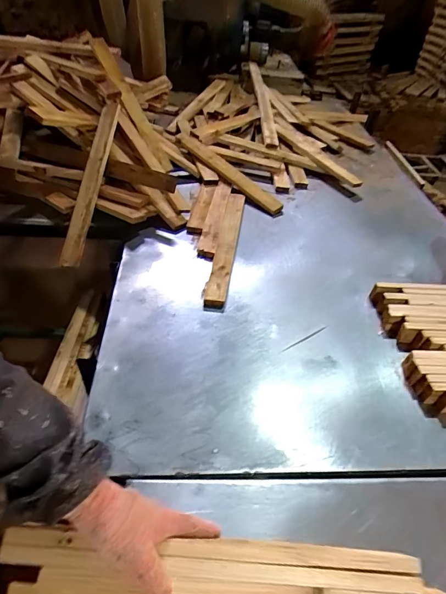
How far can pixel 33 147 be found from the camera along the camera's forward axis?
1150 millimetres

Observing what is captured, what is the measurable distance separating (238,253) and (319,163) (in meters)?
0.564

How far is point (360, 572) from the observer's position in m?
0.434

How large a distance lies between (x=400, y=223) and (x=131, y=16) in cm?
167.1

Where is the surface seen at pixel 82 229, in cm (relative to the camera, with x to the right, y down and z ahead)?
(-36.8, -17.7, 96.0)

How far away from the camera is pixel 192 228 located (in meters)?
1.023

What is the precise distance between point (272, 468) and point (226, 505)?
89mm

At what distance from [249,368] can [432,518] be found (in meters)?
0.364

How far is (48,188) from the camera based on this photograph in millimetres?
1043

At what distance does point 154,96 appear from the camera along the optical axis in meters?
1.383

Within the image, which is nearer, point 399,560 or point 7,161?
point 399,560

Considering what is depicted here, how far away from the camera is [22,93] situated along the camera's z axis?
3.503ft

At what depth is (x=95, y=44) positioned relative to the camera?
1.197 metres

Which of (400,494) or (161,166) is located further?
(161,166)

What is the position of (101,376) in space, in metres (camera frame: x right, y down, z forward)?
(-0.219, 0.144, 0.661)

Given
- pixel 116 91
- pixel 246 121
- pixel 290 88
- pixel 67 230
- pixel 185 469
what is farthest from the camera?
pixel 290 88

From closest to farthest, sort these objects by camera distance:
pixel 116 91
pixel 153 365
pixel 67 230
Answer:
pixel 153 365 → pixel 67 230 → pixel 116 91

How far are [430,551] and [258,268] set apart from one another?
2.124ft

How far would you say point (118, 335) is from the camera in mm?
738

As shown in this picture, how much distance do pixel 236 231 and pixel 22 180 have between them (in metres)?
0.648

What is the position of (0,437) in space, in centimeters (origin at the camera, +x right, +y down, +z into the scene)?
(-21.7, 13.7, 35.6)

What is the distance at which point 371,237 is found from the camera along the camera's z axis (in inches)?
44.00

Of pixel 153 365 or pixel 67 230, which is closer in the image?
pixel 153 365
